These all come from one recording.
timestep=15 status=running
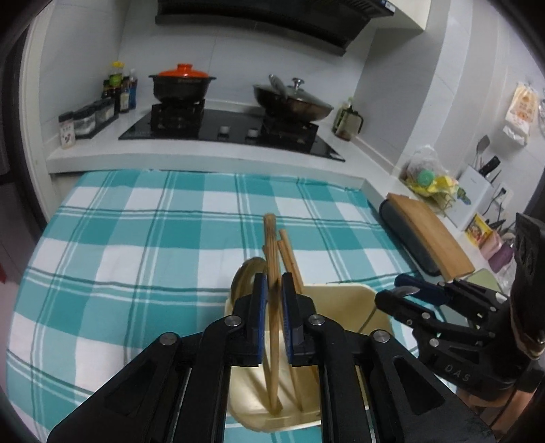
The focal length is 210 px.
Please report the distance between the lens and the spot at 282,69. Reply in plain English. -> Looks like 81.3 cm.
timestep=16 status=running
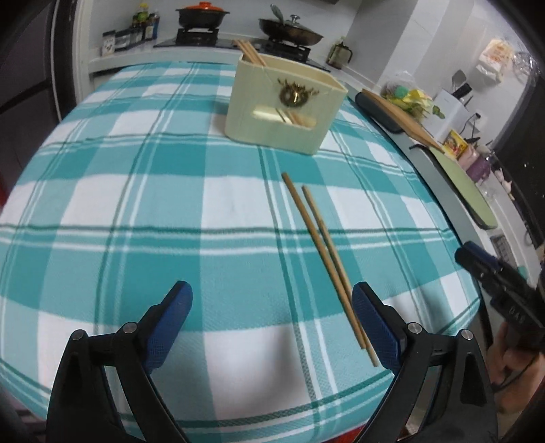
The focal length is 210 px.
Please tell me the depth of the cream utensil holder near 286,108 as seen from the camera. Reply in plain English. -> It's 25.4 cm away.
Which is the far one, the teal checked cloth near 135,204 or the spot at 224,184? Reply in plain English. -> The spot at 224,184 is deeper.
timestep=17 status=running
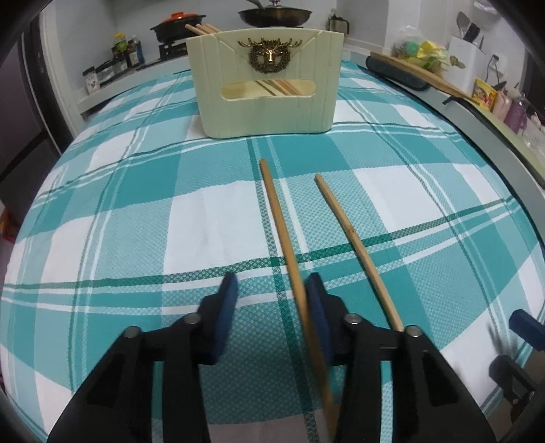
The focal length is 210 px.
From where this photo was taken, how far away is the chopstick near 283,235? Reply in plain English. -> Approximately 14.2 cm.
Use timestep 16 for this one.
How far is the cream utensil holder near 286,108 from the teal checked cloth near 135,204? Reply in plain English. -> roughly 22.3 cm
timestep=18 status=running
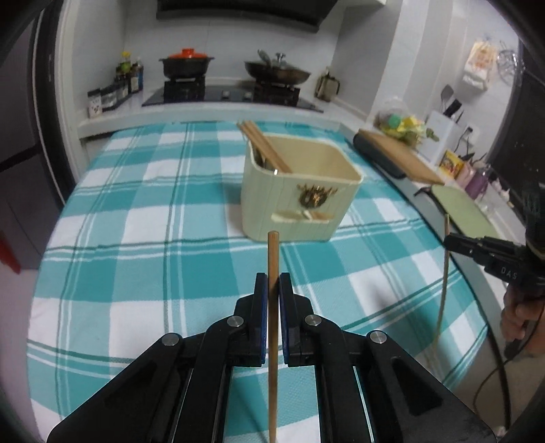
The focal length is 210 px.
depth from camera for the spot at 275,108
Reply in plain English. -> Approximately 69.8 cm.
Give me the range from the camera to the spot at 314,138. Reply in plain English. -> The camera is 68.3 cm from the spot at 314,138.
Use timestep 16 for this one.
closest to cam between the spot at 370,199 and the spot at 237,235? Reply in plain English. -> The spot at 237,235, by the look of it.
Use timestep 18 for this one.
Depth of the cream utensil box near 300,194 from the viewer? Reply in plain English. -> Depth: 26.2 cm.
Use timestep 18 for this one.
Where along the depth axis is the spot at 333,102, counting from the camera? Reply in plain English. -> 108.2 cm, roughly.
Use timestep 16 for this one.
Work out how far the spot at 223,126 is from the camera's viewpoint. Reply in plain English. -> 31.4 cm or so.
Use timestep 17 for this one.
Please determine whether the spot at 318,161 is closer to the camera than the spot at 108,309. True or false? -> False.
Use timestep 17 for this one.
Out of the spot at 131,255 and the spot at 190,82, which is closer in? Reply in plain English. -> The closer one is the spot at 131,255.
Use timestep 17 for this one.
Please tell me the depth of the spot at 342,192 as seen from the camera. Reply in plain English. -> I'd estimate 16.9 cm.
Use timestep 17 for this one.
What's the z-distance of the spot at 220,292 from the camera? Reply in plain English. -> It's 9.8 cm away.
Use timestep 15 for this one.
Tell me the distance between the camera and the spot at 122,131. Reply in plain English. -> Somewhere near 51.3 cm.
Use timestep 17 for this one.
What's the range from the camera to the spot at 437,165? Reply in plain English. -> Estimated at 19.7 cm.
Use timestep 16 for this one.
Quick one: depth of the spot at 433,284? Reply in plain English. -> It's roughly 24.0 cm from the lens.
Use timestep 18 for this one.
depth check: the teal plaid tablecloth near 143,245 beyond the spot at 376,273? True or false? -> False.
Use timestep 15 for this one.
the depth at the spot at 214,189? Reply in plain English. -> Looks like 46.9 cm.
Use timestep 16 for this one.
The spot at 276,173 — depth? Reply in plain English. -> I'd say 27.7 cm.
